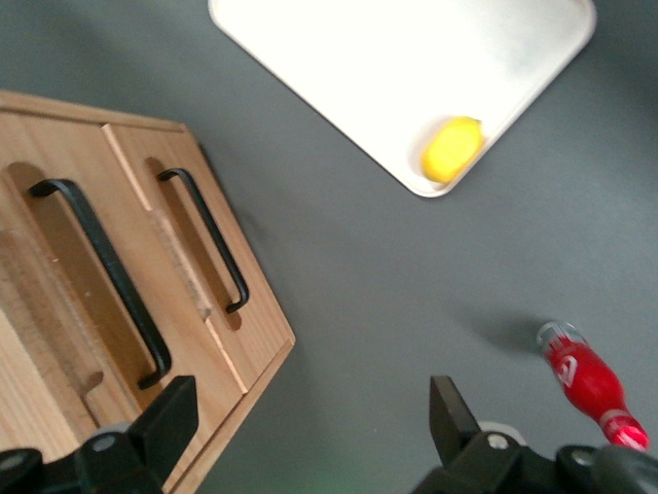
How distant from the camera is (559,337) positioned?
0.475 m

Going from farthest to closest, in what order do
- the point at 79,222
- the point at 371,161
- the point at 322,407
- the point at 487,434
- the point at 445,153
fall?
1. the point at 322,407
2. the point at 371,161
3. the point at 445,153
4. the point at 79,222
5. the point at 487,434

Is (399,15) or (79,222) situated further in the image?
(399,15)

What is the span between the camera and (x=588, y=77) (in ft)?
1.428

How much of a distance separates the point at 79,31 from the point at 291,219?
395 mm

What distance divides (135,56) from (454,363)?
60.9 cm

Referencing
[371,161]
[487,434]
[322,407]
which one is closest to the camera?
[487,434]

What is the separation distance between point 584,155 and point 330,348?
0.407 m

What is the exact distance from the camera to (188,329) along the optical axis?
0.384 metres

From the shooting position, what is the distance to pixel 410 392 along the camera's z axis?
56.7 centimetres

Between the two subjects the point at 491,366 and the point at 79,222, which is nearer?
the point at 79,222

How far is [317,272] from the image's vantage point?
555 mm

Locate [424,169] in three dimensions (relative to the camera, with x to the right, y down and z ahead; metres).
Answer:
(0.104, -0.090, 0.457)

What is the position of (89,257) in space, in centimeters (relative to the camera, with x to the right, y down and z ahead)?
(-19.2, 0.8, 30.9)

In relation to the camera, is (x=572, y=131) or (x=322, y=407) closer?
(x=572, y=131)

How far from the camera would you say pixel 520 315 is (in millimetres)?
510

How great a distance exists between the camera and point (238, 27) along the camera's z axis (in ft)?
1.634

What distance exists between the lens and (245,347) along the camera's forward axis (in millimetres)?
450

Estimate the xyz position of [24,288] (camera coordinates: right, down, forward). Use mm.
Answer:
(-203, 27, 257)

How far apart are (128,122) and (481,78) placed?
400 millimetres

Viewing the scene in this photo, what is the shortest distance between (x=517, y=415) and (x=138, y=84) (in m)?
0.696

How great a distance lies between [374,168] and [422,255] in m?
0.129

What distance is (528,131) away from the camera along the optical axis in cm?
46.0
